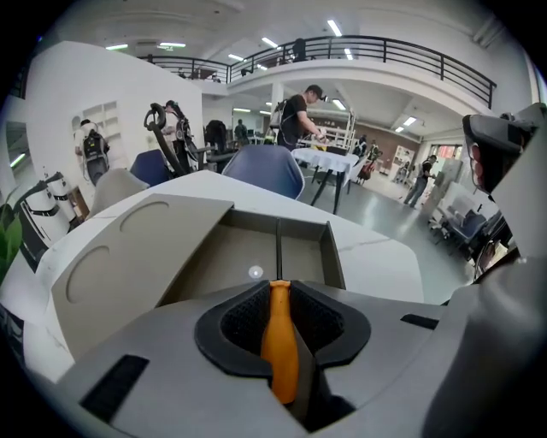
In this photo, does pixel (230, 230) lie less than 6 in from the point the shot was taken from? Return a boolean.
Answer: False
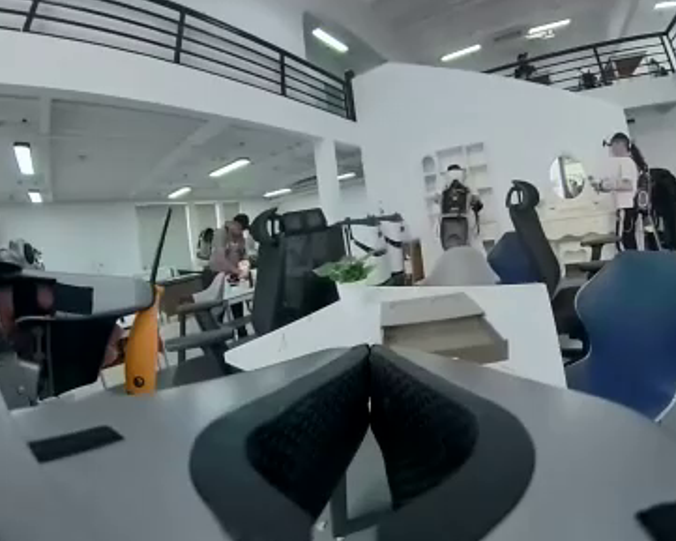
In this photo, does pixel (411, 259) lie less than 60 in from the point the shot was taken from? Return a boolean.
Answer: False
